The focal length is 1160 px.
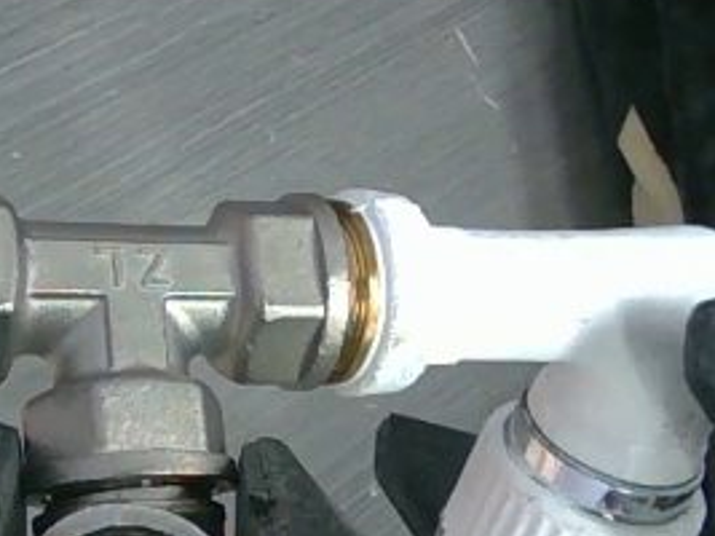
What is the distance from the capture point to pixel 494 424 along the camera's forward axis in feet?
0.636

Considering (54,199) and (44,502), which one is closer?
(44,502)

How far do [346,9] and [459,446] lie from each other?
280 millimetres

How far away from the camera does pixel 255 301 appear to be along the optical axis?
0.452 feet

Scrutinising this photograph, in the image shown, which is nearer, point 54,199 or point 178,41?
point 54,199

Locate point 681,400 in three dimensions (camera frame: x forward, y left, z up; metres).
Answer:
(0.179, -0.046, -0.019)

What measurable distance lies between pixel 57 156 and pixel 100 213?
0.081 feet

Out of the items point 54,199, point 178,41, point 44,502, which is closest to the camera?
point 44,502

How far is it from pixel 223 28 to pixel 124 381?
327mm

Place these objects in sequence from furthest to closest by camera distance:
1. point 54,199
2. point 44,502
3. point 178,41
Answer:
point 178,41 → point 54,199 → point 44,502

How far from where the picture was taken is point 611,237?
17.0 centimetres

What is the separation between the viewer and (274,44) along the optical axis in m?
0.449

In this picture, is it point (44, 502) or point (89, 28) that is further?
point (89, 28)

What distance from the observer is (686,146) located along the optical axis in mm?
477

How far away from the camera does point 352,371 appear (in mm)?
149

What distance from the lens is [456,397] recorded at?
0.481 m

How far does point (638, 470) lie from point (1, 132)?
10.59 inches

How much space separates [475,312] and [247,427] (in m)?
0.284

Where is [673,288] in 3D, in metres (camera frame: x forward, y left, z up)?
(0.170, -0.042, -0.003)

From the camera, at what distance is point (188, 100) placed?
1.395 feet

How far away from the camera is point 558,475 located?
7.22 inches

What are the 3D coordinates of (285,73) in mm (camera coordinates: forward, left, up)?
(451, 29, 75)

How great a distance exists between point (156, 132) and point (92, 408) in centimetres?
30.2
